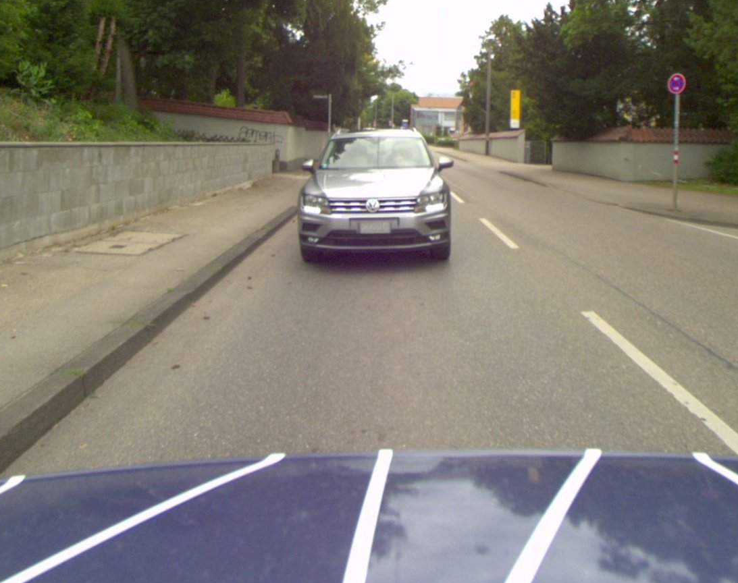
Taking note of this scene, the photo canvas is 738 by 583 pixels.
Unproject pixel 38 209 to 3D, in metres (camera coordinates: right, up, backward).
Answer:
(-3.69, 0.95, -6.95)

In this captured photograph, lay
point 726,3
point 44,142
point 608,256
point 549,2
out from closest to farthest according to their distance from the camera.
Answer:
point 608,256
point 44,142
point 726,3
point 549,2

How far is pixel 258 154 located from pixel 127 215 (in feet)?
30.2

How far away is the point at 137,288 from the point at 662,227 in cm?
976

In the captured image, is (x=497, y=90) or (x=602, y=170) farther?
(x=497, y=90)

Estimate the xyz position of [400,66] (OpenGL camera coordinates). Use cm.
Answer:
(197, 1396, -3631)

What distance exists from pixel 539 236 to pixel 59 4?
9.87m

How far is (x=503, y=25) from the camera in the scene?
56.4m

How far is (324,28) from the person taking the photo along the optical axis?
24.5 meters

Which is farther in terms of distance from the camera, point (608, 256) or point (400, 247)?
point (608, 256)

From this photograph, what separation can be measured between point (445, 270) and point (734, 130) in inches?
720

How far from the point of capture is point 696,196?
56.5 ft

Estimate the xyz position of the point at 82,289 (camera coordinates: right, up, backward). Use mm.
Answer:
(-2782, 68, -6215)

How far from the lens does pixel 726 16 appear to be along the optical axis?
1320cm

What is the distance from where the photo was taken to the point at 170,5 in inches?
646

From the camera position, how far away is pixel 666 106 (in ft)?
83.2

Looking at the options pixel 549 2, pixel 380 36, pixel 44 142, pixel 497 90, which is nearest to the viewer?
pixel 44 142

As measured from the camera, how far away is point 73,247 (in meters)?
7.89

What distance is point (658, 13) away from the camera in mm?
20291

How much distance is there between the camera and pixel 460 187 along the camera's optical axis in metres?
19.1

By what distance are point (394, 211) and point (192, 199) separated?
689 centimetres

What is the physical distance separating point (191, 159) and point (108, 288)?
6277mm

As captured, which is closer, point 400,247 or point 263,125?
point 400,247
